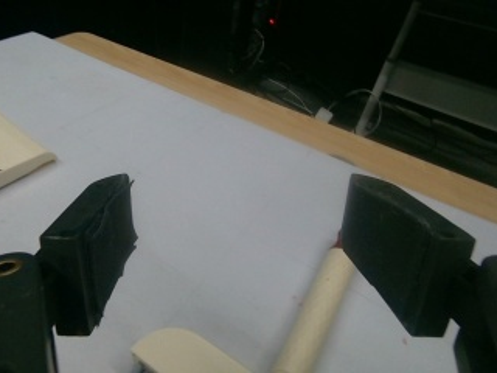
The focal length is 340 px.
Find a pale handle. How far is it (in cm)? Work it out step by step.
Pixel: (298, 353)
Endpoints: (302, 308), (332, 321)
Size in pixels = √((332 - 302)² + (321 - 308)²) = 33 px
Actual size ≈ 2.0 cm
Depth = focal length · actual size / size in pixels = 340 · 2.0 / 33 = 20.6 cm
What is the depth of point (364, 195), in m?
0.088
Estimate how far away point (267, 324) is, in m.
0.229
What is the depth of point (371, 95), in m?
1.447
